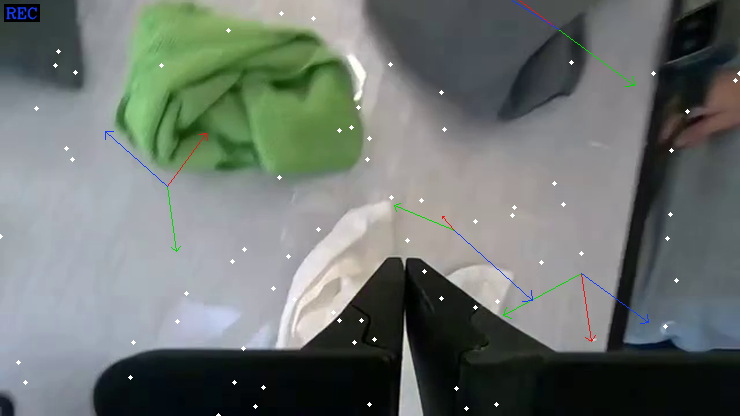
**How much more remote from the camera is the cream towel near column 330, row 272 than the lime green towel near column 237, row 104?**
2.0 in

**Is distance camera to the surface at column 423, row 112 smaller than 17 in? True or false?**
true

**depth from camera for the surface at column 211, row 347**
10.9 in

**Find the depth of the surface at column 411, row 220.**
12.0 in

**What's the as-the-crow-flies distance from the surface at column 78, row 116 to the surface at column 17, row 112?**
1.5 in

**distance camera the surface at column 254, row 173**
11.2 in

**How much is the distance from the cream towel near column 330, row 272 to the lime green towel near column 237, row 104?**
5.4 in

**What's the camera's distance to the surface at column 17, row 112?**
10.2 in

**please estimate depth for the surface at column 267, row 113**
9.4 in

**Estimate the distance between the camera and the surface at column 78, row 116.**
10.4 in

